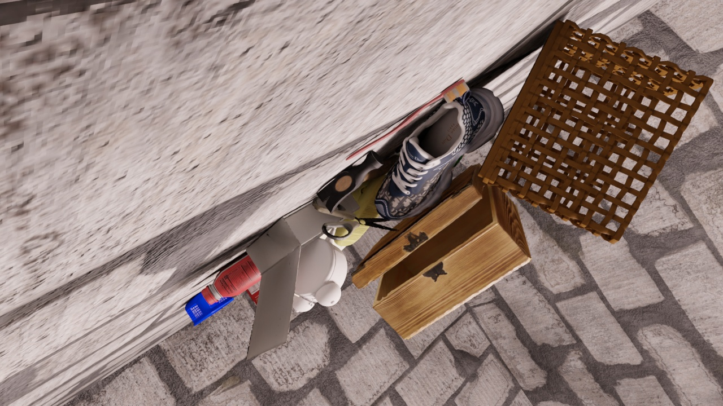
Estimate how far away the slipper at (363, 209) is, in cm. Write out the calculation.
Opposite edges: (376, 177), (343, 248)
Real size across the view ~ 16.8 cm
Size in the image = sqrt((376 - 343)**2 + (248 - 177)**2) = 78 px
Focal length ~ 520 px
Depth = focal length * real size / size in the image = 520 * 16.8 / 78 = 112.0 cm
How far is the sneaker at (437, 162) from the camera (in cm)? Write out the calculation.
Opposite edges: (491, 90), (381, 216)
Real size across the view ~ 26.2 cm
Size in the image = sqrt((491 - 381)**2 + (216 - 90)**2) = 167 px
Depth = focal length * real size / size in the image = 520 * 26.2 / 167 = 81.6 cm
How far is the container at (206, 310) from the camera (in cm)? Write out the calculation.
Opposite edges: (193, 324), (233, 297)
Real size across the view ~ 11.8 cm
Size in the image = sqrt((233 - 193)**2 + (324 - 297)**2) = 48 px
Depth = focal length * real size / size in the image = 520 * 11.8 / 48 = 127.8 cm
